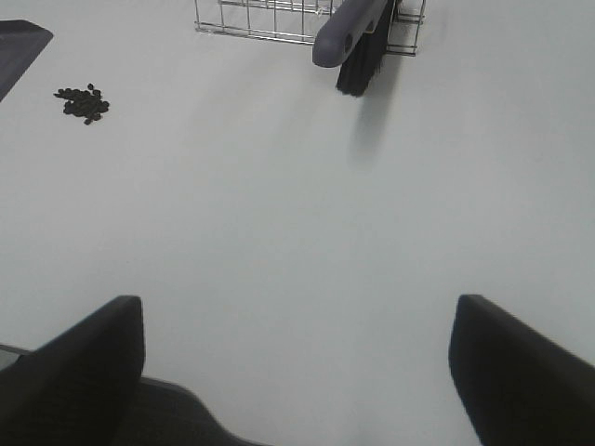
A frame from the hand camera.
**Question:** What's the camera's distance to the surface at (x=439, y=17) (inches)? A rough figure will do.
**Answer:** The depth is 25 in.

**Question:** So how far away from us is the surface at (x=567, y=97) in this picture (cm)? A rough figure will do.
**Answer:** 52 cm or so.

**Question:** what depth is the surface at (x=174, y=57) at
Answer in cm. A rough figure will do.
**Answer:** Depth: 57 cm.

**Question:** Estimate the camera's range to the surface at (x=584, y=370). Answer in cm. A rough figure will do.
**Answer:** 8 cm.

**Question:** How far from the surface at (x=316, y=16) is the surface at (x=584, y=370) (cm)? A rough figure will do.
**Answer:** Roughly 62 cm in a straight line.

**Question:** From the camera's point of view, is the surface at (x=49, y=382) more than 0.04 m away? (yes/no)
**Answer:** Yes.

